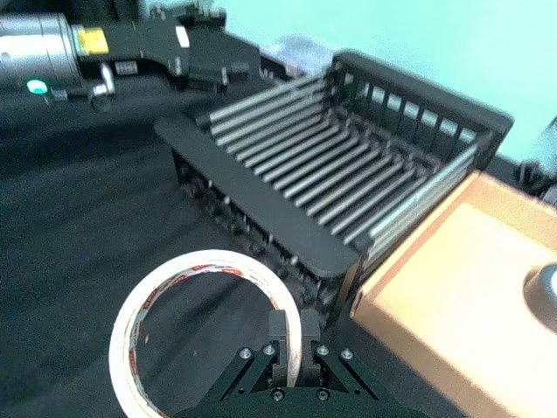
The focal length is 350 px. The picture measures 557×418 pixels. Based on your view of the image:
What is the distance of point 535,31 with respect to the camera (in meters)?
0.352

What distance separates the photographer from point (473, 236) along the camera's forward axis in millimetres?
336

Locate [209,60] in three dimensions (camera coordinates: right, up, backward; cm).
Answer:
(-6.7, 14.4, -33.5)

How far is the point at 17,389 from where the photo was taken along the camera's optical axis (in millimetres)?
231

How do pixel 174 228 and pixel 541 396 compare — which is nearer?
pixel 541 396

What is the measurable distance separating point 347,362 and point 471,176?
0.893 feet

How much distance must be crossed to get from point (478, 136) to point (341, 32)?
0.997 ft

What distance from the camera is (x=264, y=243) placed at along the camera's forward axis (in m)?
0.300

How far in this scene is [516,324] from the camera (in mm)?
272

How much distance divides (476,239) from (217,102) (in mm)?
386

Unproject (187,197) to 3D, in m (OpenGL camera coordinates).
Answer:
(-0.097, 0.013, -0.370)

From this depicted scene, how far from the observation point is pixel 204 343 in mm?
257

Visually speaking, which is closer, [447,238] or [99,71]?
[99,71]

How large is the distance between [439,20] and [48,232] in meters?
0.494

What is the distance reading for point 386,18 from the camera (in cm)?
46.4

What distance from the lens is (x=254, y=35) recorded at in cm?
67.6

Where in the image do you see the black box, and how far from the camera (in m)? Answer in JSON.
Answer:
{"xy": [262, 221], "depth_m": 0.228}

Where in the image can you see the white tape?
(174,288)
